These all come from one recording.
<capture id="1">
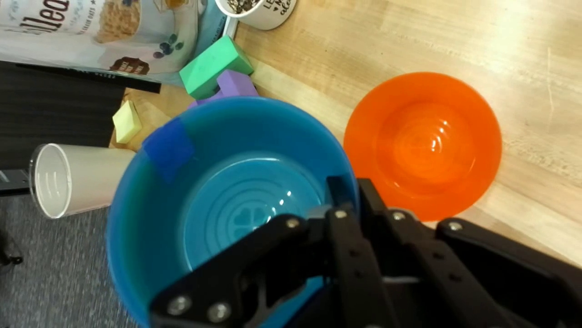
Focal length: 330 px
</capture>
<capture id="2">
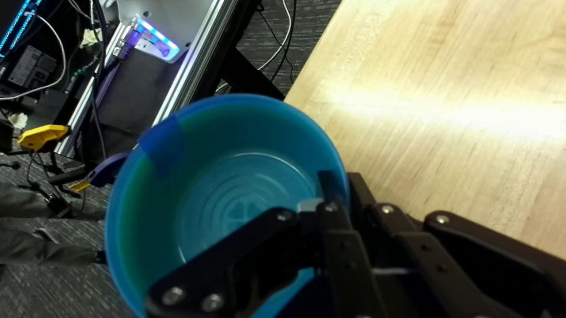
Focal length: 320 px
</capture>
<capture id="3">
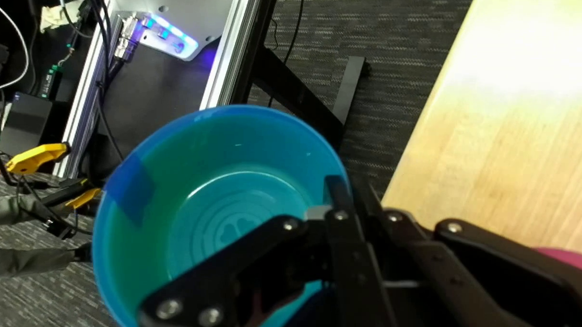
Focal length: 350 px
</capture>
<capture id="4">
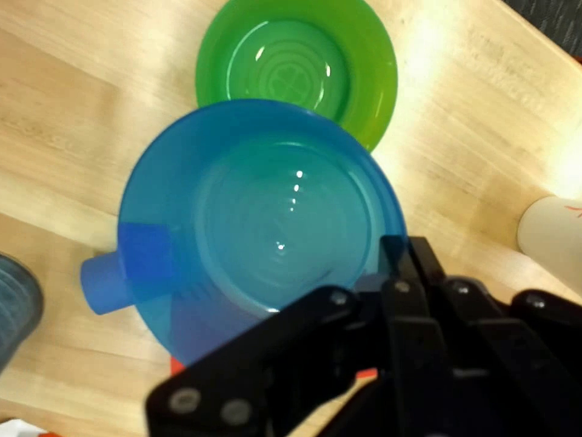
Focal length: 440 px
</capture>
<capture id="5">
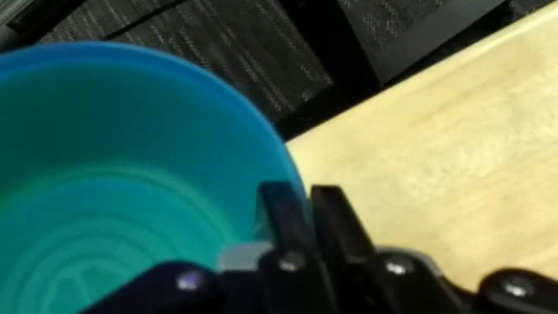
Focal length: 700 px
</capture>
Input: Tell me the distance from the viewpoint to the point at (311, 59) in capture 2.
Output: around 27.7 centimetres
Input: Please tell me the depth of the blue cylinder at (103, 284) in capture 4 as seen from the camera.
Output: around 29.5 centimetres
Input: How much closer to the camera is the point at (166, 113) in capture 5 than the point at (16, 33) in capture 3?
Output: 50.0 centimetres
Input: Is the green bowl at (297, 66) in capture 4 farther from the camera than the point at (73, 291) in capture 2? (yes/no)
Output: no
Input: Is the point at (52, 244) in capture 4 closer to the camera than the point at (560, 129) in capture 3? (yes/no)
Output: no
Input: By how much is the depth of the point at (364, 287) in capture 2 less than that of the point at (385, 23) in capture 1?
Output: 25.4 centimetres
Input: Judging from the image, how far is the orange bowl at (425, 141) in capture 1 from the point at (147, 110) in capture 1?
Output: around 41.3 centimetres
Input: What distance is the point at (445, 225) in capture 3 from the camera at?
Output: around 12.1 centimetres
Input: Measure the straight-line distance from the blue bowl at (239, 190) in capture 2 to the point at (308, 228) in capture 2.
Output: around 8.4 centimetres
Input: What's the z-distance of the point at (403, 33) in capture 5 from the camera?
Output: around 133.6 centimetres
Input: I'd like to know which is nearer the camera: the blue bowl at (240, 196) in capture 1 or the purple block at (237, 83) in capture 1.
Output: the blue bowl
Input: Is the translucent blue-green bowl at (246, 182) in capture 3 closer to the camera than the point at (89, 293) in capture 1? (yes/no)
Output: yes
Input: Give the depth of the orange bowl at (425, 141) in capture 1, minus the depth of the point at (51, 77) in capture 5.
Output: 12.4 centimetres
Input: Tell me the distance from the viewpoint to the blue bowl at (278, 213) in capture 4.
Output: around 19.7 centimetres
